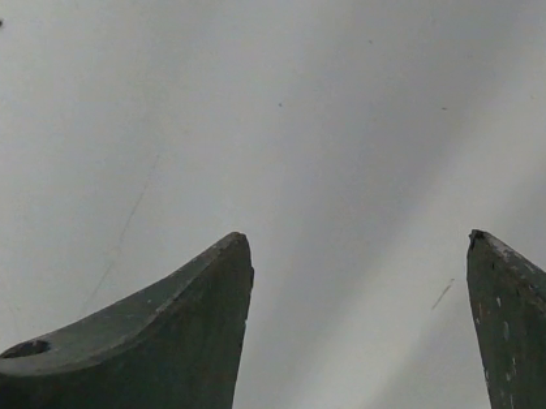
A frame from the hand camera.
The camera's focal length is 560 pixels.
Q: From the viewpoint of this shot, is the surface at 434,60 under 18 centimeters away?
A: No.
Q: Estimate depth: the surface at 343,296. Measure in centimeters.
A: I'd say 37.4 centimeters.
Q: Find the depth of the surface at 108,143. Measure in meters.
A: 0.360 meters from the camera.
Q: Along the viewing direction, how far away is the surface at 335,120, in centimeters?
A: It's 35.4 centimeters away.
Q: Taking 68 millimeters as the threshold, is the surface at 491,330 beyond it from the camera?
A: Yes.
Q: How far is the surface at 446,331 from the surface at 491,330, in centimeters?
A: About 27.9 centimeters, straight-line.
